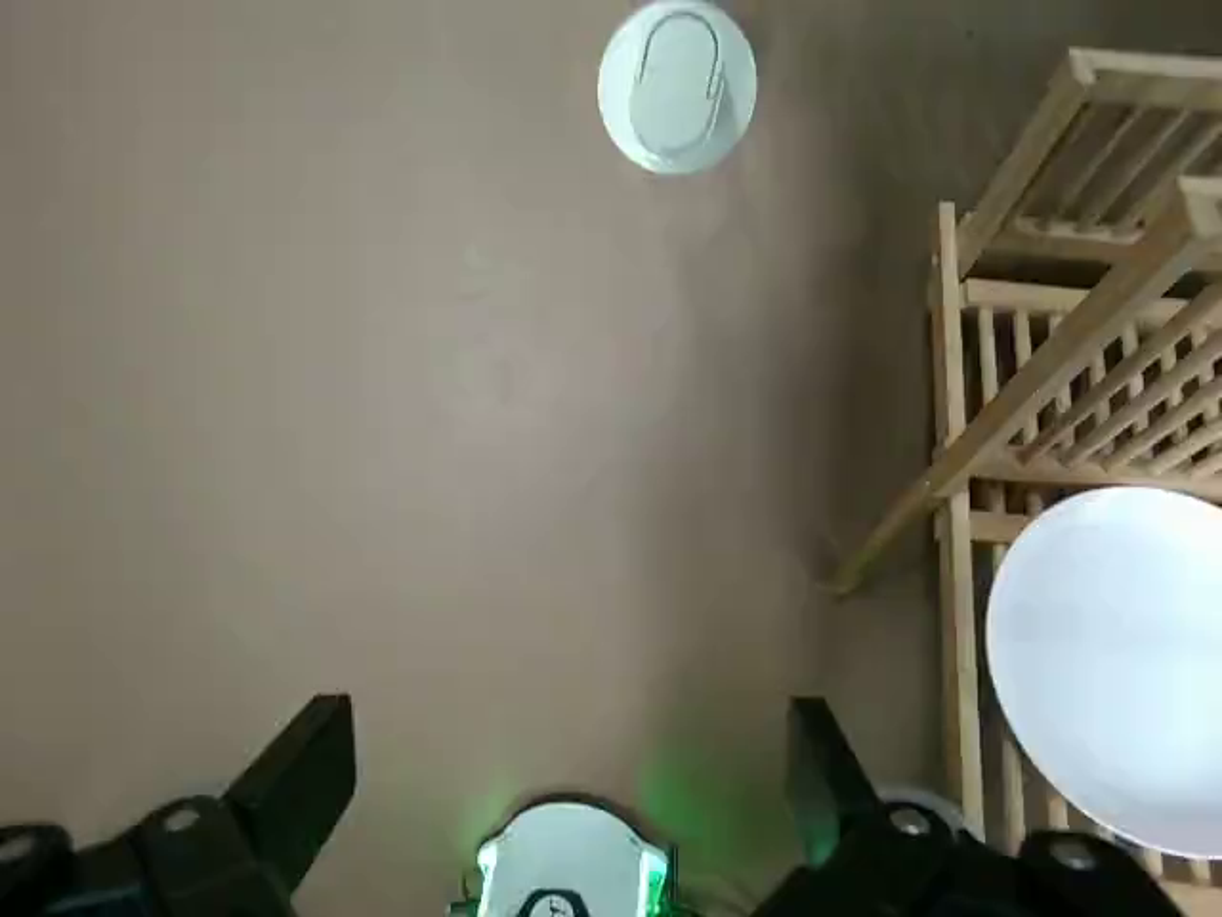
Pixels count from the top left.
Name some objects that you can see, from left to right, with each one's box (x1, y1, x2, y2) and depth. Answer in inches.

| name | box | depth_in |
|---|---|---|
| white round lid | [598, 0, 756, 174] | 10.1 |
| wooden dish rack | [836, 50, 1222, 915] | 14.4 |
| white plate | [985, 487, 1222, 858] | 15.6 |

